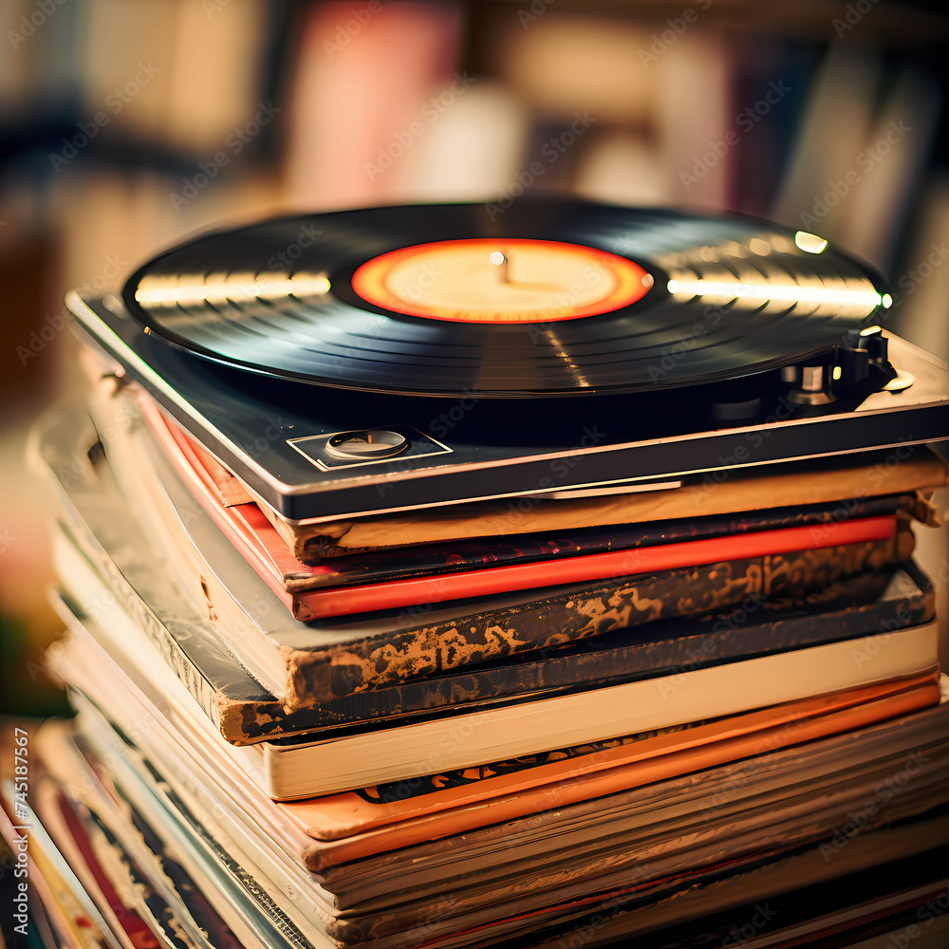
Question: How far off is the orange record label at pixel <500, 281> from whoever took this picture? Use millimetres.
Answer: 663

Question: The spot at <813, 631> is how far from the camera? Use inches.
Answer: 23.5

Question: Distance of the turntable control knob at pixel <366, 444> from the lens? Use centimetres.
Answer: 53.7

